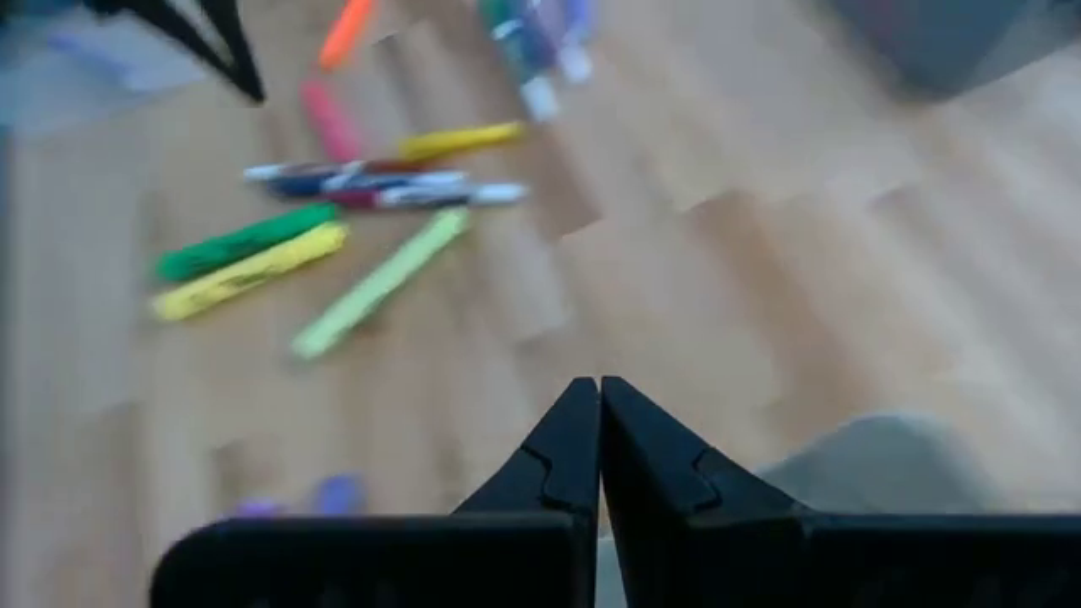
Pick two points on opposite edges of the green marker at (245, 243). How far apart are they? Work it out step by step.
Actual size ≈ 12.3 cm
Endpoints: (157, 273), (335, 214)
Apparent size = √((335 − 157)² + (273 − 214)²) = 188 px
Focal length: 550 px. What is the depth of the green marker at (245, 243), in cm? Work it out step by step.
Distance from the camera = focal length × actual size / apparent size = 550 × 12.3 / 188 = 36.0 cm
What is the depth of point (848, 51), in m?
0.34
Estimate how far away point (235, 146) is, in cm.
40.4
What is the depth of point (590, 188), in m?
0.34
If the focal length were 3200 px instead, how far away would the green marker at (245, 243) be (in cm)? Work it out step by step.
Distance from the camera = focal length × actual size / apparent size = 3200 × 12.3 / 188 = 209.4 cm
